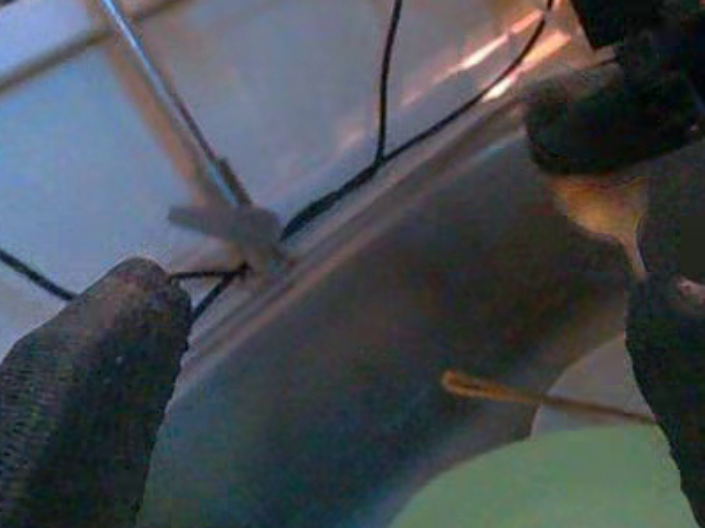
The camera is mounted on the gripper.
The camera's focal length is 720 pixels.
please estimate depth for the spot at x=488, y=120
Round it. 0.56m
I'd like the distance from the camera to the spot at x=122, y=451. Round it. 0.08m
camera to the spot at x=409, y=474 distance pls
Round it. 0.46m
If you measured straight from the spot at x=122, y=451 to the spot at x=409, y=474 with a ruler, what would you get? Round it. 0.40m
